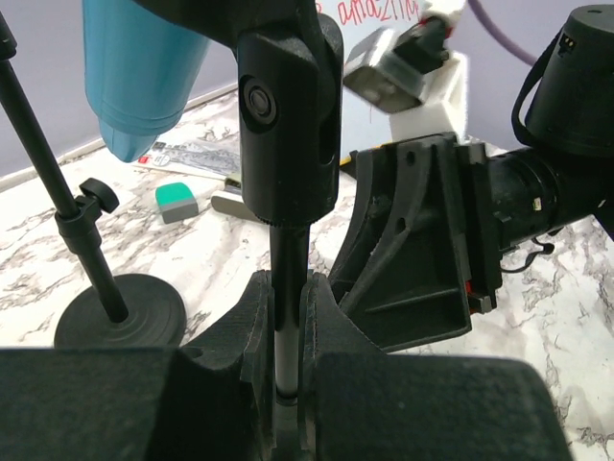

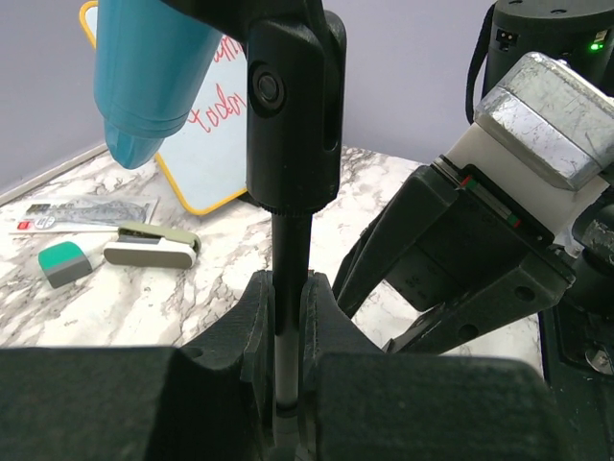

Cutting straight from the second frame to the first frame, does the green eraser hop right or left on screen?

right

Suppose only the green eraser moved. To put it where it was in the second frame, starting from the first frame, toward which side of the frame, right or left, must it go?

left

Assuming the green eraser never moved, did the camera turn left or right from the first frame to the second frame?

right

